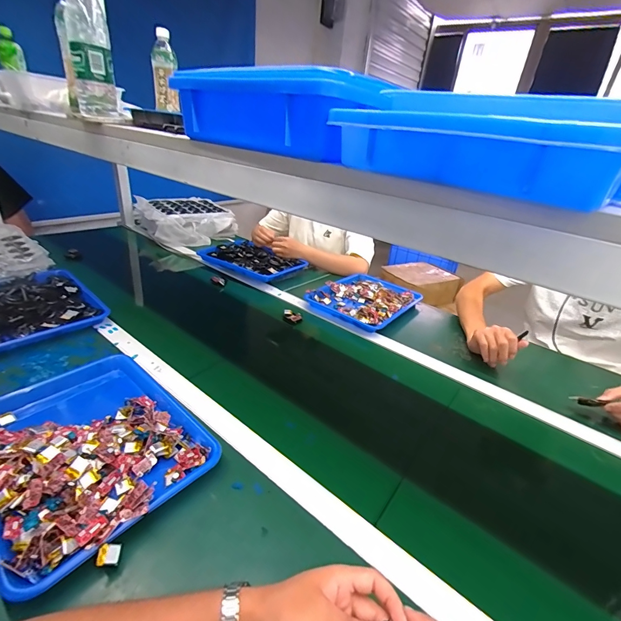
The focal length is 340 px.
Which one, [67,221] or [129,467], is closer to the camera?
[129,467]

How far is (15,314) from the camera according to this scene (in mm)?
723

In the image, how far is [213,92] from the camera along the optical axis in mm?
379

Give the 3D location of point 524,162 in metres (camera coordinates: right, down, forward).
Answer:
(0.129, -0.089, 0.204)

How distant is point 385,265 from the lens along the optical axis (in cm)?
252.6

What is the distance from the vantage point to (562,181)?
0.196 meters

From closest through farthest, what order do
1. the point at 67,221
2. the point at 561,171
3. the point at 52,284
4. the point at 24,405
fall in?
the point at 561,171, the point at 24,405, the point at 52,284, the point at 67,221

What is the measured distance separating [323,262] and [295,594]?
0.963 m

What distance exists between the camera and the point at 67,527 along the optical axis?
372 mm

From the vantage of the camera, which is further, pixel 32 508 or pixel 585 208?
pixel 32 508

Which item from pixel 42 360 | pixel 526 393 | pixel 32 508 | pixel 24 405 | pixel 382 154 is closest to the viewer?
pixel 382 154

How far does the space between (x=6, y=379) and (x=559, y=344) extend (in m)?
1.284

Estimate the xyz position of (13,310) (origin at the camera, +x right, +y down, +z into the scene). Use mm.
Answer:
(-639, 1, 727)

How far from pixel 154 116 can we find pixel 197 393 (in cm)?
46.9

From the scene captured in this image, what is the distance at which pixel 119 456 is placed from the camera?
459 mm

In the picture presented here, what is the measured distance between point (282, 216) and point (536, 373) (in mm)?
1019

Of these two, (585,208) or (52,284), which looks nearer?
(585,208)

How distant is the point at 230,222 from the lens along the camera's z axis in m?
1.336

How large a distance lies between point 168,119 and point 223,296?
61.01 inches

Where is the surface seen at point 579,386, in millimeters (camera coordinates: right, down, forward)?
(726, 206, 913)

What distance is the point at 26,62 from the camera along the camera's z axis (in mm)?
1059

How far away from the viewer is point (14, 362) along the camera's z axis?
0.632 metres

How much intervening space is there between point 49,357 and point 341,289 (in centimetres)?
71.9
